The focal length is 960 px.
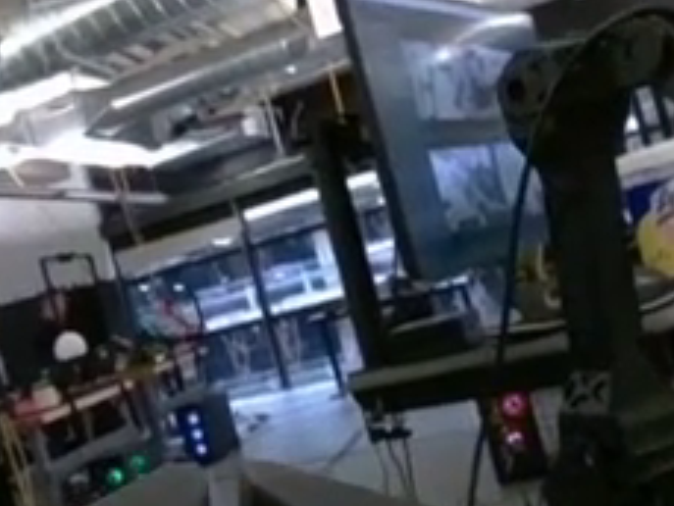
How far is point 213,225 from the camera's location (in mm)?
5392

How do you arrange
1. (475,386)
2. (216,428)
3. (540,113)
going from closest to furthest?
(540,113)
(475,386)
(216,428)

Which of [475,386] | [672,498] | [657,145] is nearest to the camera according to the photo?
[672,498]

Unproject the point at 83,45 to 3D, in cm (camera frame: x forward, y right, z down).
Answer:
(476.0, -127.7, -105.4)

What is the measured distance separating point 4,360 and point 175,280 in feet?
3.470

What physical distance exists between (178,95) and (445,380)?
442.3 cm

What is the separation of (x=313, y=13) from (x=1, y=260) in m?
2.190

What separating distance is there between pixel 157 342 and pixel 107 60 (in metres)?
1.542

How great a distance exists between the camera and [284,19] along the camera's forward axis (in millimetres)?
5395

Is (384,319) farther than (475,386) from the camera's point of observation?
Yes

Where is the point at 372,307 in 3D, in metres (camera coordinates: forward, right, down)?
(1.469, 0.046, 0.083)

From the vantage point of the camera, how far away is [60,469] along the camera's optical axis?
465.5cm

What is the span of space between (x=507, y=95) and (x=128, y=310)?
15.247 feet

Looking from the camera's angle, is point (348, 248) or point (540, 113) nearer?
point (540, 113)

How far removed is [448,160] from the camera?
1.451 m

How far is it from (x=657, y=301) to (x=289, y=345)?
12.830 ft

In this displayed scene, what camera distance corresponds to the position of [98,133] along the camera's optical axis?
18.118 feet

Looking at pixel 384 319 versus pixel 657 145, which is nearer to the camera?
pixel 384 319

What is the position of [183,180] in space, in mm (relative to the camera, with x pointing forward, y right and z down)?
(5509, -889, -417)

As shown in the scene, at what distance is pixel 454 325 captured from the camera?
1418 millimetres

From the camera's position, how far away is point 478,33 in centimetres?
163.8

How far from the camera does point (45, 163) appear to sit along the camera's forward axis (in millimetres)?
5388

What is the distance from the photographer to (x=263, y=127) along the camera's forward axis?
222.88 inches
